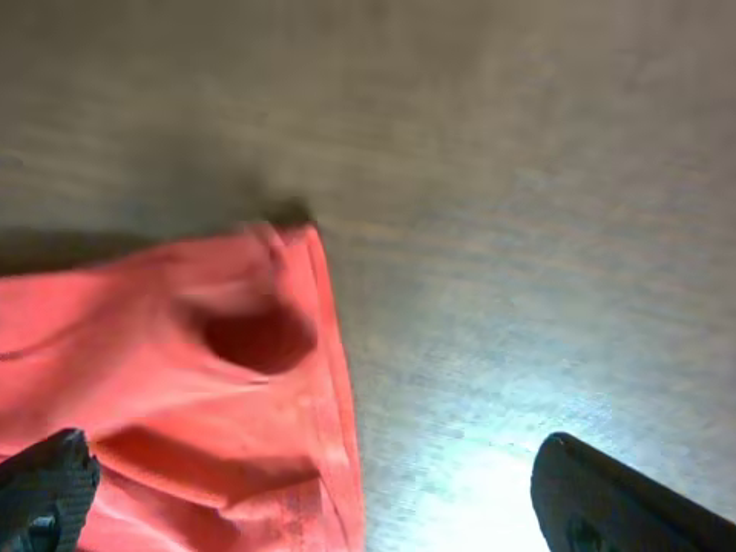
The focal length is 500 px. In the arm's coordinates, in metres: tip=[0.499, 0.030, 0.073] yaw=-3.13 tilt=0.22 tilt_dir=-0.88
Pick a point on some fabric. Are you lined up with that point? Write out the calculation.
Fabric: pixel (166, 350)
Going straight down, the gripper lands at: (347, 315)
Error right in the picture ≈ -0.063 m
Error up in the picture ≈ -0.013 m
Picture right, in the arm's axes = (cos(yaw), sin(yaw)) = (cos(-3.13), sin(-3.13)) = (-1.000, -0.012)
Picture up, in the arm's axes = (-sin(yaw), cos(yaw)) = (0.012, -1.000)
Move = error right × picture right + error up × picture up = -0.063 × (-1.000, -0.012) + (-0.013) × (0.012, -1.000) = (0.063, 0.014) m
Goal = tip + move = (0.499, 0.030) + (0.063, 0.014) = (0.562, 0.044) m
Length of the move = √(0.063² + 0.014²) = 0.065 m
Lined up (within 0.02 m)? 0.065 ≥ 0.02, so no
